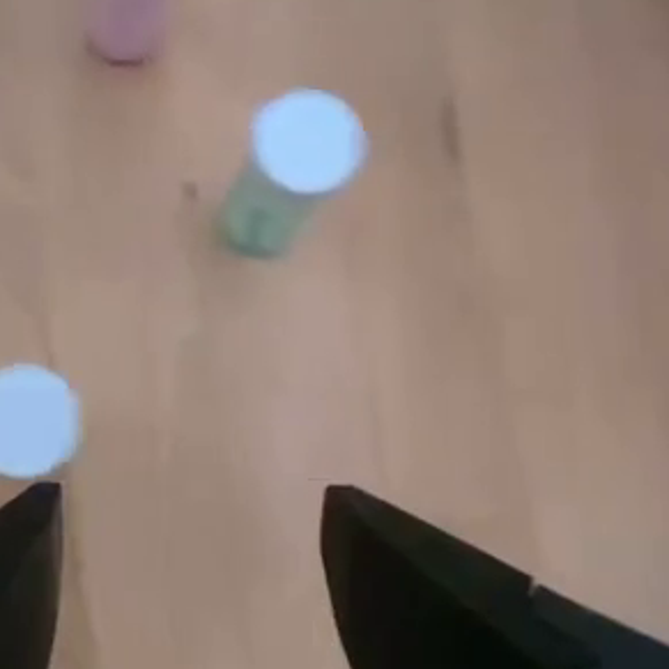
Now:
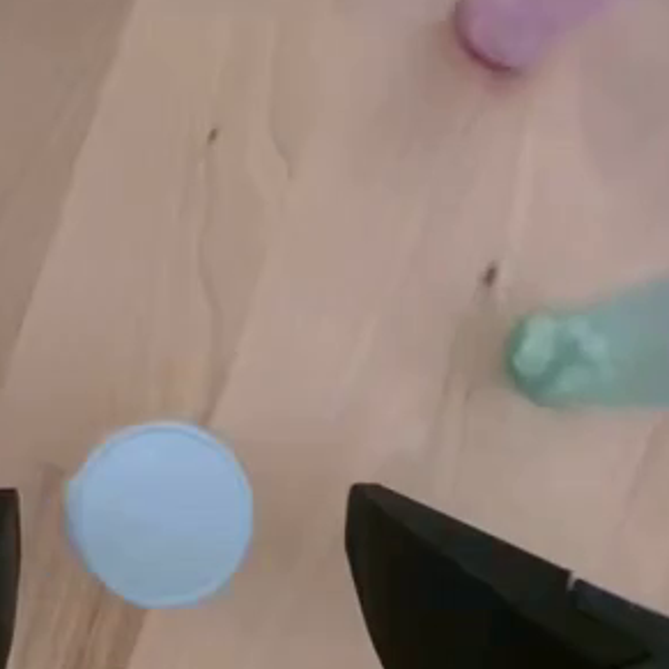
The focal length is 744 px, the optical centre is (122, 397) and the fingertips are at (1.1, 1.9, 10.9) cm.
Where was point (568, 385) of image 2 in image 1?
[267, 236]
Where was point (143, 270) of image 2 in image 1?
out of view
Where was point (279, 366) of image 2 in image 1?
[81, 313]
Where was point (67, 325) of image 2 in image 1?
out of view
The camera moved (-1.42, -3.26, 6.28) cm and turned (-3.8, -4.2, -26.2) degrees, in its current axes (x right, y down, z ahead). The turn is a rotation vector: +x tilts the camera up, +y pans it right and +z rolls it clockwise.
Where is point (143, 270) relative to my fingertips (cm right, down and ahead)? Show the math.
Match in image 1: out of view, so can't triangulate
Depth ≈ 16.6 cm
Right of the camera = (x - centre x) * depth / focal length = (143 - 122) * 16.6 / 744 = 0.5 cm
Down from the camera = (y - centre y) * depth / focal length = (270 - 397) * 16.6 / 744 = -2.8 cm
From the fingertips = (right, down, depth) - fingertips = (0.5, -2.8, 16.6) - (1.1, 1.9, 10.9) = (-0.6, -4.7, 5.7) cm
Between the fingers? no
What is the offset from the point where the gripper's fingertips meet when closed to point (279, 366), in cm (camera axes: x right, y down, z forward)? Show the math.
Match in image 1: (81, 313)
Lens distortion: small
Corrected for the turn = (81, 313) rotated by (3.8, 4.2, 26.2) degrees = (186, 267)
Parallax in y = 267 - 366 = -99 px
Pixels from centre = 267 - 397 = -130 px
Depth = (focal length * move down - pixels from centre * move ahead) / parallax = (744 * (-3.26) - (-130) * 6.28) / (-99) = (-2425.44 - (-816.4)) / (-99) = -1609.04 / (-99) = 16.3 cm
Right of the camera = (x - centre x) * depth / focal length = (279 - 122) * 16.3 / 744 = 3.4 cm
Down from the camera = (y - centre y) * depth / focal length = (366 - 397) * 16.3 / 744 = -0.7 cm
From the fingertips = (right, down, depth) - fingertips = (3.4, -0.7, 16.3) - (1.1, 1.9, 10.9) = (2.3, -2.6, 5.4) cm
Between the fingers? no
